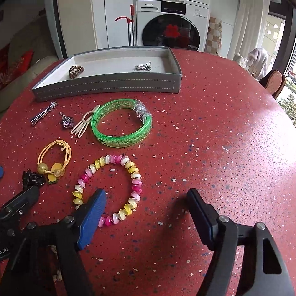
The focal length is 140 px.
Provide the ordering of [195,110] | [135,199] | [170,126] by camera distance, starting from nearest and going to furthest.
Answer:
[135,199] → [170,126] → [195,110]

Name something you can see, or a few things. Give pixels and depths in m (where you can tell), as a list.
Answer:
- brown coil hair tie (76, 70)
- cream fork-shaped clip (82, 126): 0.169 m
- speckled red table (229, 127): 0.177 m
- silver trinket (143, 66): 0.268 m
- silver barrette (43, 113): 0.189 m
- small silver charm (67, 120): 0.172 m

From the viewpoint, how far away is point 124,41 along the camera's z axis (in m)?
0.977

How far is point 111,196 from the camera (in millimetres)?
121

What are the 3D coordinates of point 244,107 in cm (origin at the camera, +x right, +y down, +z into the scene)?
(18.4, -8.0, 21.3)

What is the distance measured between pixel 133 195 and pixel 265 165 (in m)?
0.175

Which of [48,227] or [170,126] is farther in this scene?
[170,126]

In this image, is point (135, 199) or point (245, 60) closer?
point (135, 199)

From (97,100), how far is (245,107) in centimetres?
26.8

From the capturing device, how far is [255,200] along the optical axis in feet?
0.373

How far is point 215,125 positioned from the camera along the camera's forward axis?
17.8 cm

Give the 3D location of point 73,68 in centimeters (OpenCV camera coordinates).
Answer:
(-18.1, -19.9, 26.7)

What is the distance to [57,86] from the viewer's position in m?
0.197

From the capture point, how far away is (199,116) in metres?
0.188

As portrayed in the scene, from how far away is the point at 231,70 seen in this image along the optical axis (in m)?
0.332

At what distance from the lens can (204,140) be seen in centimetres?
16.1

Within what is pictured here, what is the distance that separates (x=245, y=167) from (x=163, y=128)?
0.371 ft

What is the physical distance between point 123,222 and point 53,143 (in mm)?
126
